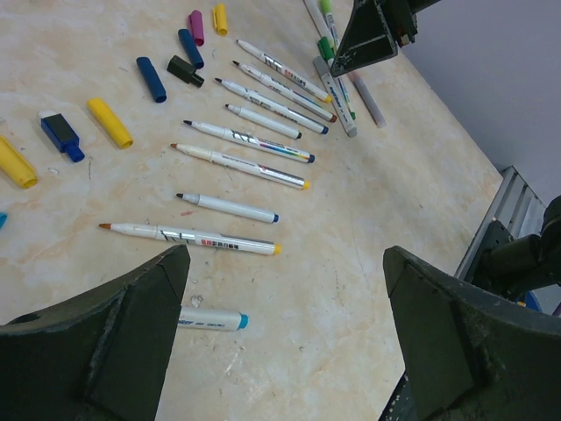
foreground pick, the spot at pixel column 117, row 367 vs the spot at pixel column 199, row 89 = spot at pixel column 117, row 367
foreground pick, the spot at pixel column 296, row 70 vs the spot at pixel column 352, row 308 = spot at pixel column 352, row 308
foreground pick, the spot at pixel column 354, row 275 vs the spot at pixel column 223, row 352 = spot at pixel column 223, row 352
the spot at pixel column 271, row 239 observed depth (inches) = 11.6
